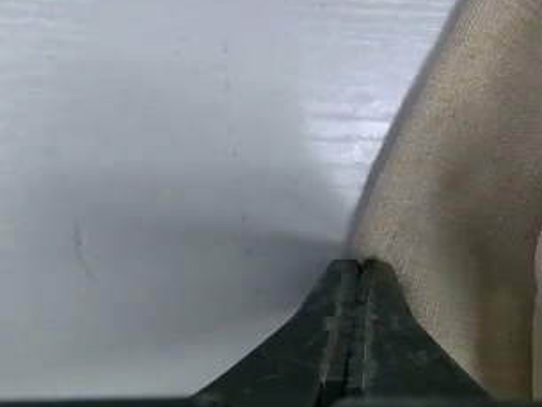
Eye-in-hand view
Query: Which is farther from the spot the photo was taken from, the spot at (304, 32) or the spot at (306, 333)?
Result: the spot at (304, 32)
Query: In this picture, how far from the camera is the spot at (16, 157)? Answer in cm.
Result: 13.2 centimetres
Query: Estimate the real-world distance between the spot at (119, 0) and the spot at (306, 333). Answer in cm.
Result: 6.5 centimetres
Query: Estimate how far from the lens the spot at (324, 43) is. Answer in cm.
Result: 12.9 centimetres
Query: Does the spot at (320, 255) sit beyond the 10 centimetres mark from the camera? Answer yes or no.
Result: yes
Query: What's the camera depth reading for the spot at (318, 38)? Answer in cm.
Result: 12.9 centimetres
Query: Give me the depth of the spot at (119, 0). Answer in cm.
Result: 12.3 centimetres
